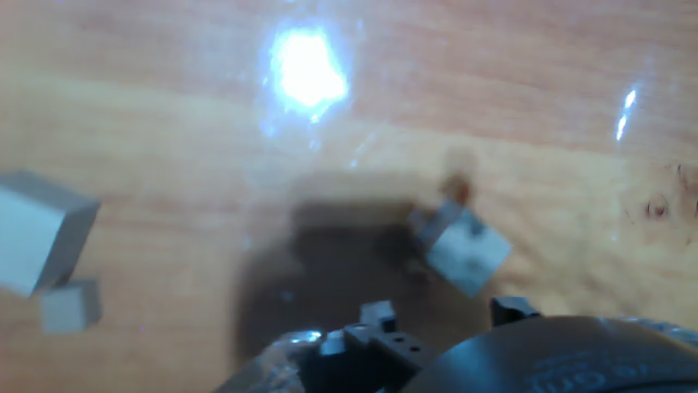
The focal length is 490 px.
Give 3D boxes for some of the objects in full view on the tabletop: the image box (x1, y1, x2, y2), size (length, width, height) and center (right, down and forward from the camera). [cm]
white cube: [40, 281, 101, 334]; [3.5, 3.3, 3.3]; [-20.8, 8.0, 37.9] cm

